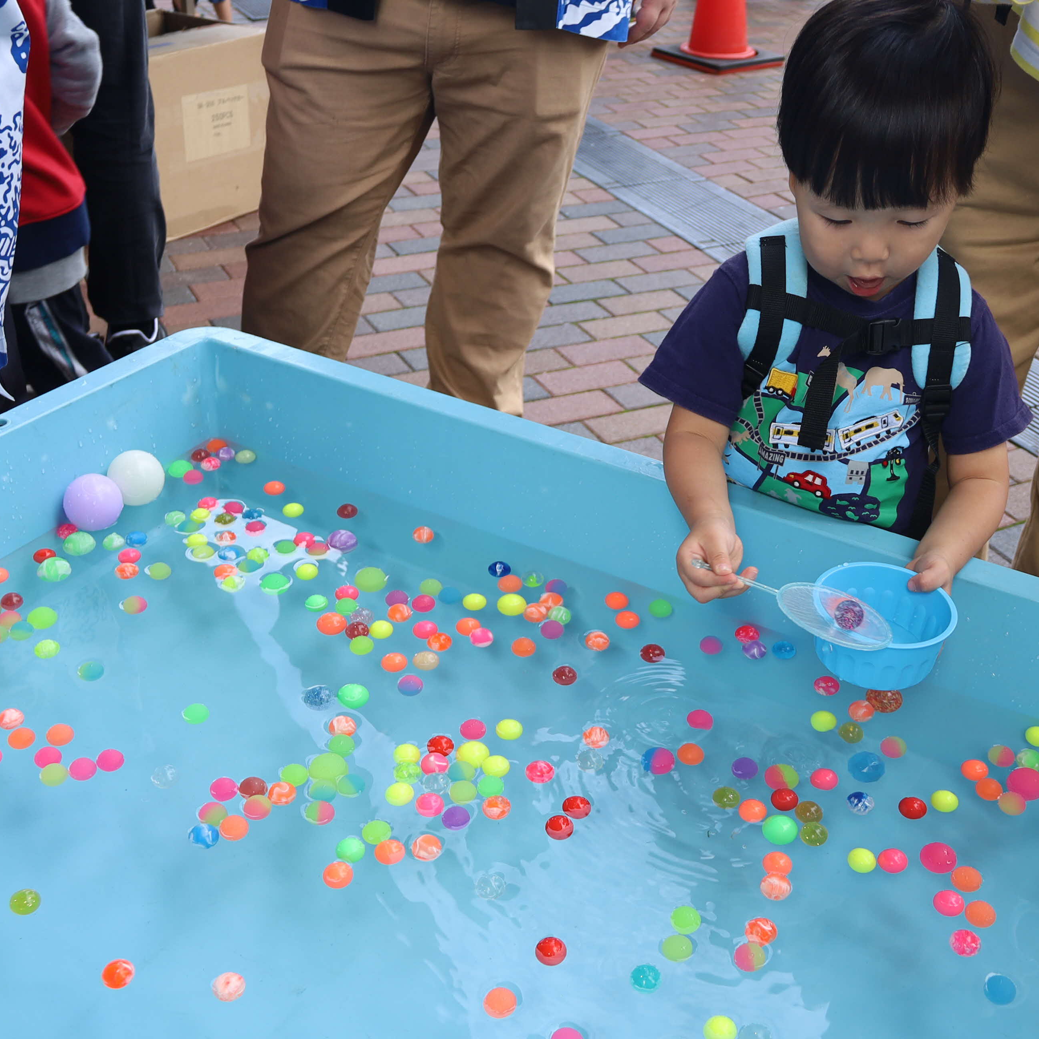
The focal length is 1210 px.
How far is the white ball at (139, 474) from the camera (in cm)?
177.6
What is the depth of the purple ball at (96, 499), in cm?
171.2
